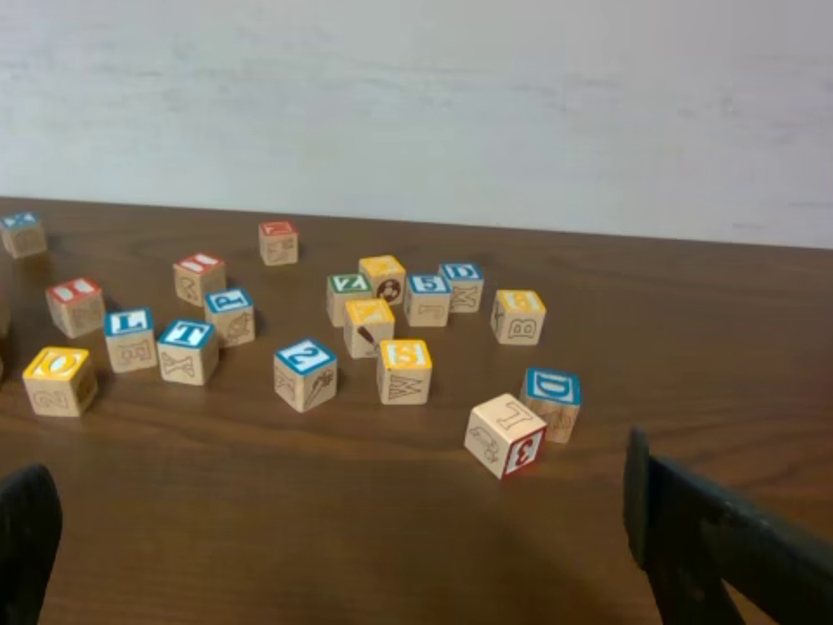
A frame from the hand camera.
<question>will need to grip the wooden cube seen at (504, 440), how wide is it
Tell me briefly.</question>
<answer>The wooden cube seen at (504, 440) measures 4.5 cm across.</answer>
<question>Order the yellow-faced cube seen at (519, 311) and the wooden cube seen at (504, 440) by distance to the camera: which is closest? Answer in a sentence.</question>
<answer>The nearer to the camera, of the yellow-faced cube seen at (519, 311) and the wooden cube seen at (504, 440), is the wooden cube.</answer>
<question>Can you measure the yellow-faced cube seen at (519, 311) to the wooden cube seen at (504, 440)? Answer in a sentence.</question>
<answer>Going straight from the yellow-faced cube seen at (519, 311) to the wooden cube seen at (504, 440) covers 13.2 cm.</answer>
